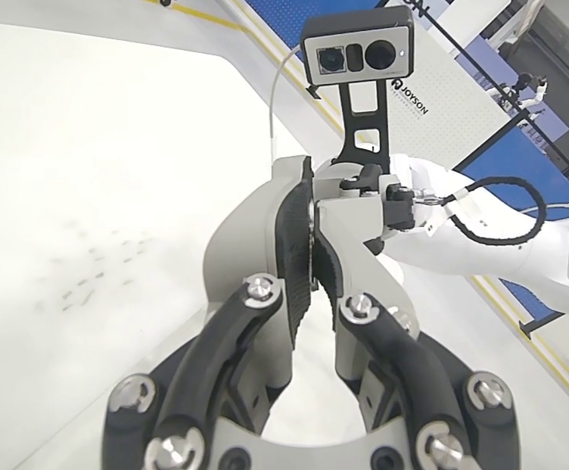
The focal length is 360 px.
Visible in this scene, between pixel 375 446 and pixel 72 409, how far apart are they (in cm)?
25.7

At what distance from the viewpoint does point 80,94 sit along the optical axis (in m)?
0.418

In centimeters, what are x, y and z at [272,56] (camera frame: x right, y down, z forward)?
(-11.7, -161.2, 319.8)

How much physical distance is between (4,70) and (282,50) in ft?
10.767

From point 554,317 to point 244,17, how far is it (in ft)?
12.640

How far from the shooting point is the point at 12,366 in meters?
0.245

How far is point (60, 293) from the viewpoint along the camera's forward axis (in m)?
0.288

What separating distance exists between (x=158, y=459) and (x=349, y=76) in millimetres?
215

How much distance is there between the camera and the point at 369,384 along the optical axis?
8.5 centimetres

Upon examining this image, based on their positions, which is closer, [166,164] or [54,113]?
[54,113]

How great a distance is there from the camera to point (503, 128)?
2588mm

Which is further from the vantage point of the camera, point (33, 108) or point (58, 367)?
point (33, 108)

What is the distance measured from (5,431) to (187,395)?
23.0 cm

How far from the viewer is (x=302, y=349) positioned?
0.425 m

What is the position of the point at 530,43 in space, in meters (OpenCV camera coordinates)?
(3.923, -3.067, 5.167)

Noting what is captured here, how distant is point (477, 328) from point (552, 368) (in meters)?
1.191

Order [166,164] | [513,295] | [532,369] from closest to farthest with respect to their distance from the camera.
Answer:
[166,164], [532,369], [513,295]

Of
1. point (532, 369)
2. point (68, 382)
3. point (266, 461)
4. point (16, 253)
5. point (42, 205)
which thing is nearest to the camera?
point (266, 461)

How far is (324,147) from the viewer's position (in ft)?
9.053

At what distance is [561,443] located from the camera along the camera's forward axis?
2.282 m

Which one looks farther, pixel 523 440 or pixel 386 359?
pixel 523 440

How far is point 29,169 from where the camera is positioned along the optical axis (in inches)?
12.93

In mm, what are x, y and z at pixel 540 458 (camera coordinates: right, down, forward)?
(1514, 1338, 2000)
